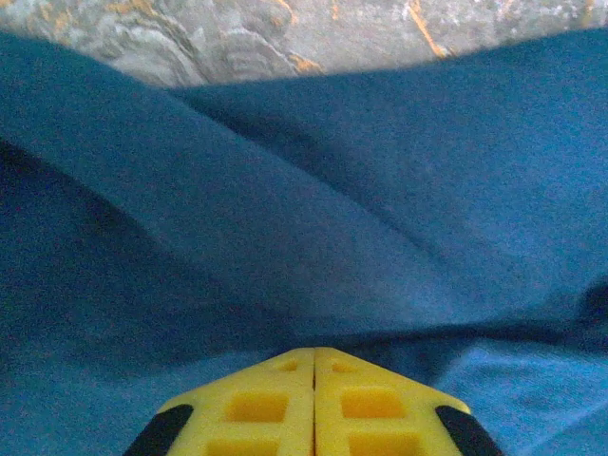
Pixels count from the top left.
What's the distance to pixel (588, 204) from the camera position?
approx. 103 millimetres
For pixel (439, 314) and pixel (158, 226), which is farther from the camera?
pixel (439, 314)
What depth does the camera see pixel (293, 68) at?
approx. 82 millimetres
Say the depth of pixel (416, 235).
approx. 91 millimetres
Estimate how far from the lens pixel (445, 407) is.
approx. 63 millimetres
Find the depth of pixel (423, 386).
approx. 70 millimetres
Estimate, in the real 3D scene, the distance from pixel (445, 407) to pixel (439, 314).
approx. 36 millimetres
